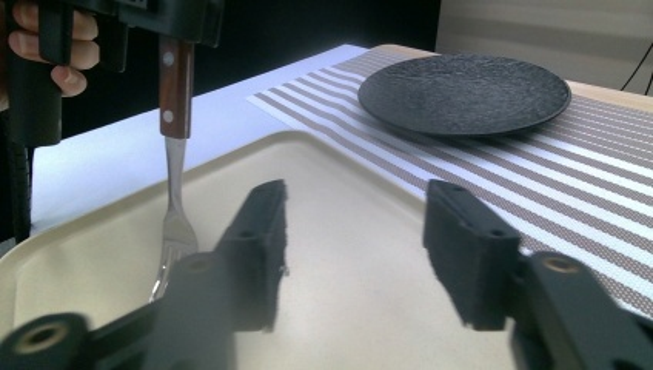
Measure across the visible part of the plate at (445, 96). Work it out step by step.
Real size ≈ 20.0 cm
Opposite edges: (359, 95), (570, 95)
Apparent size = 570 - 359 = 211 px
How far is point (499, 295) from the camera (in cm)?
7.4
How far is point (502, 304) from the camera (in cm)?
7.5
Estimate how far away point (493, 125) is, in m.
0.30
